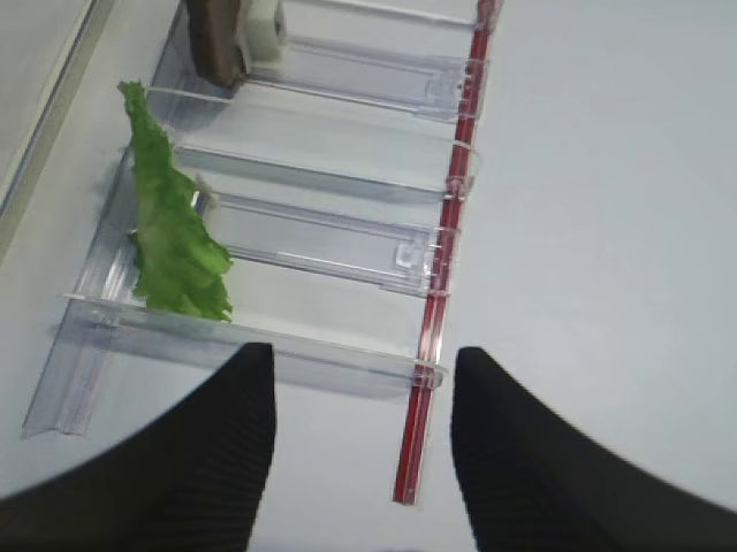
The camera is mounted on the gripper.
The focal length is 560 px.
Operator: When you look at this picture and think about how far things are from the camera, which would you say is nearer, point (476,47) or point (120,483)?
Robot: Point (120,483).
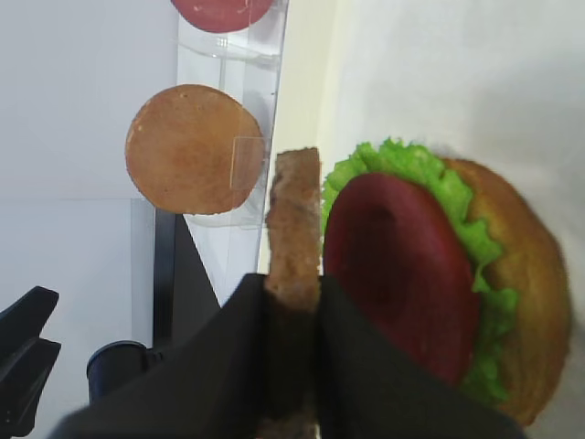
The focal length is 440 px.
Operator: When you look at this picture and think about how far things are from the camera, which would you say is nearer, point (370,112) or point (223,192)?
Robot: Point (370,112).
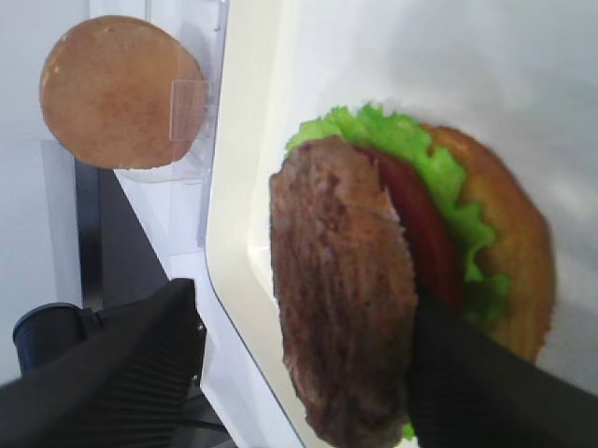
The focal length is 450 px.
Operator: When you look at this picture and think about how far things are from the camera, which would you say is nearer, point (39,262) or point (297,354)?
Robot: Point (297,354).
